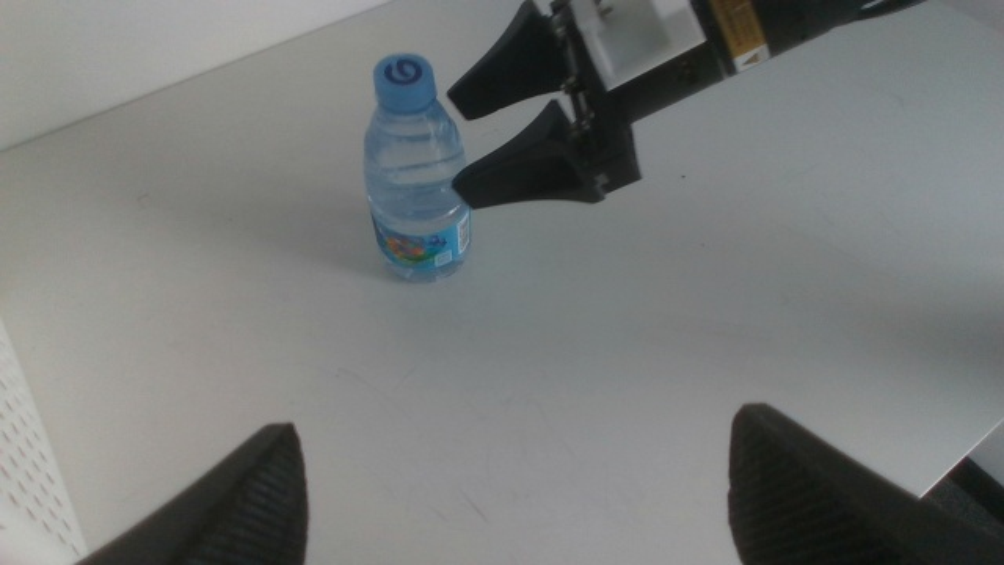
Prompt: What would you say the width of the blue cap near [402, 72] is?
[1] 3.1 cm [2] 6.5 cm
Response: [1] 3.1 cm

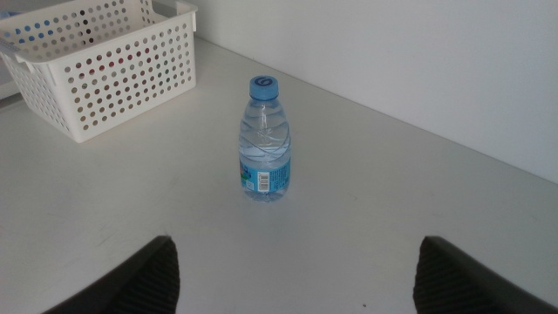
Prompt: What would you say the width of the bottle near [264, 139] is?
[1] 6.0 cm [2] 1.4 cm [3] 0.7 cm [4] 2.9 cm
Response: [1] 6.0 cm

